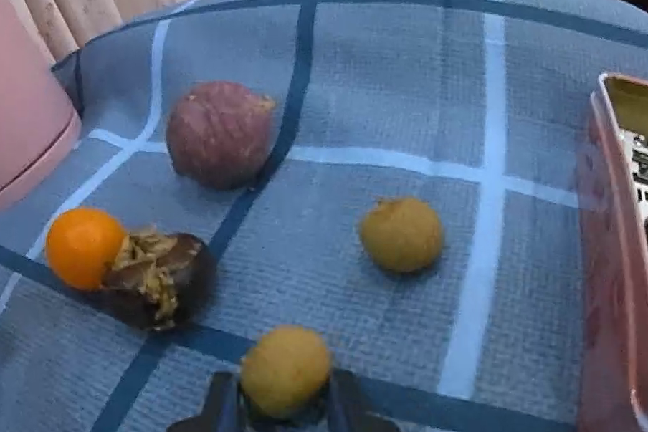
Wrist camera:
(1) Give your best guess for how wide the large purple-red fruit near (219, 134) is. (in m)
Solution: 0.048 m.
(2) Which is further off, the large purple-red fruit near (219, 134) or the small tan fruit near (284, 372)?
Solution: The large purple-red fruit.
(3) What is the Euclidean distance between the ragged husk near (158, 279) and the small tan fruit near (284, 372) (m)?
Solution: 0.056 m.
